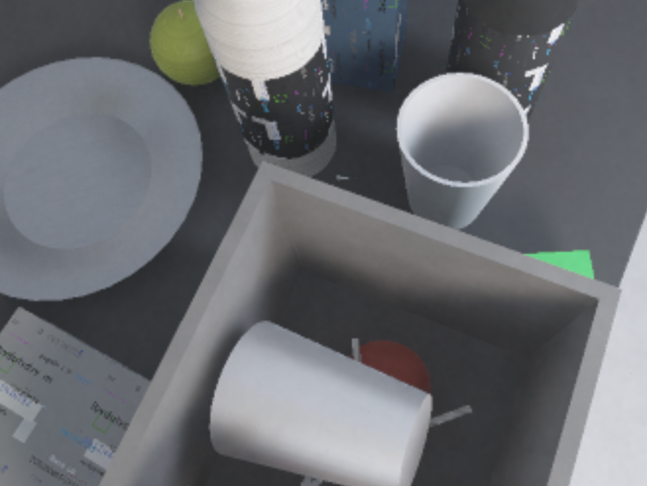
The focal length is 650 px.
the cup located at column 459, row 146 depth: 511 millimetres
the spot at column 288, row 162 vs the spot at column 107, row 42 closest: the spot at column 288, row 162
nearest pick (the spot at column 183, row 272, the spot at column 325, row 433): the spot at column 325, row 433
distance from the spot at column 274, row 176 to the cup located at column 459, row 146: 205 millimetres
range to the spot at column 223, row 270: 345 millimetres
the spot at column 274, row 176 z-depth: 361 millimetres
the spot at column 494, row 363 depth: 482 millimetres
